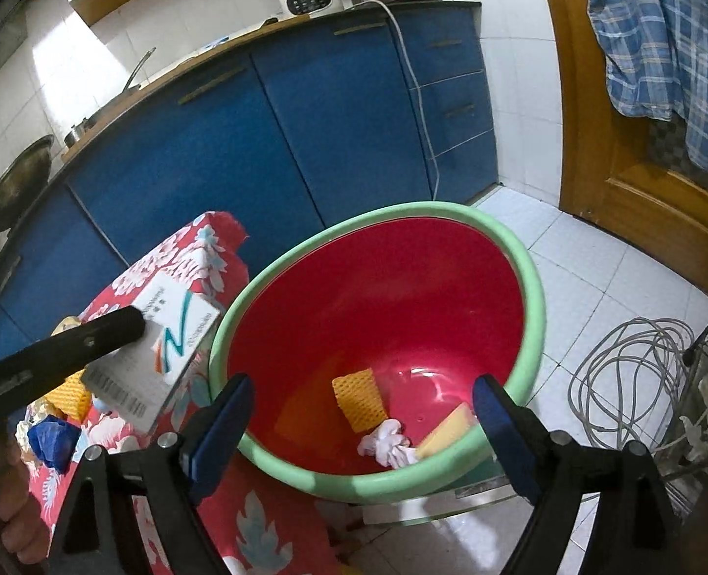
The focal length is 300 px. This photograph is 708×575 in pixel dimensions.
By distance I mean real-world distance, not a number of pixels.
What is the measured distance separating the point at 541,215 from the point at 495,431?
1.111 m

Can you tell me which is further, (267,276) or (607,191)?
(607,191)

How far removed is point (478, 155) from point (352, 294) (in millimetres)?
927

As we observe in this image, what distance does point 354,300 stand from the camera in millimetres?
337

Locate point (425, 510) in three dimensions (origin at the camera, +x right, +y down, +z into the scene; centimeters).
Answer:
(8.5, 27.3, 28.6)

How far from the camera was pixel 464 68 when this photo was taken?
0.744m

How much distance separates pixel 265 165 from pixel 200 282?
0.443 m

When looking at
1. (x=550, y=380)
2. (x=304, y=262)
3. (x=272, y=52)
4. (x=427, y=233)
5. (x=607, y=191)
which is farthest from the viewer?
(x=607, y=191)

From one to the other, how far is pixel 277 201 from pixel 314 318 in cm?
45.3

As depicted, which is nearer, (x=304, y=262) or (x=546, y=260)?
(x=304, y=262)

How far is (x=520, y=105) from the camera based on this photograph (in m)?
0.787

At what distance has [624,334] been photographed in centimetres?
54.8

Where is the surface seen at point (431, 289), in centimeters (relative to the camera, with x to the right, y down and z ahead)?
(8.2, 0.2, 31.1)

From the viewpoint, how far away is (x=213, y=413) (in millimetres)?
82

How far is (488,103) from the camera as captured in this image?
87.0 centimetres

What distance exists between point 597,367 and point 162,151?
1091 millimetres

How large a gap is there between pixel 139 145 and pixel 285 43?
1.227 feet

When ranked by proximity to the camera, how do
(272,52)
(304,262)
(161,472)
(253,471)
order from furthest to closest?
(272,52)
(304,262)
(253,471)
(161,472)

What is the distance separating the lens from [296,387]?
0.303 meters

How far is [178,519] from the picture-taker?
42 mm

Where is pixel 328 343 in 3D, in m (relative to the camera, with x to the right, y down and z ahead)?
(-0.030, 0.066, 0.349)

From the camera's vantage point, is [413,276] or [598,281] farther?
[598,281]

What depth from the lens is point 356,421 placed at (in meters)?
0.348
